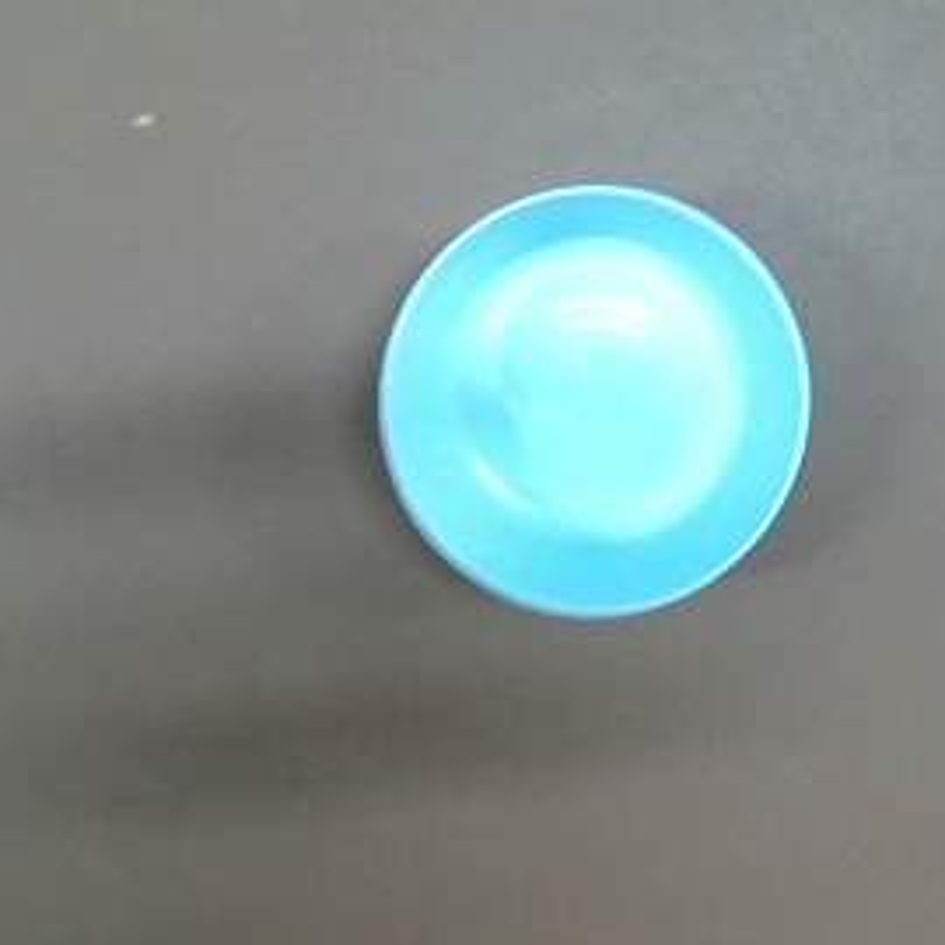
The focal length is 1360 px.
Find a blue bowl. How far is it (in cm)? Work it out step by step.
Location: (593, 386)
Edges: (379, 400), (806, 400)
Span in the image = 806 - 379 = 427 px
Actual span ≈ 12.7 cm
Depth = focal length × actual span / span in the image = 1360 × 12.7 / 427 = 40.4 cm
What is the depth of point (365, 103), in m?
0.402
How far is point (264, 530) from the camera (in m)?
0.432
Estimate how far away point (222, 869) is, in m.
0.458
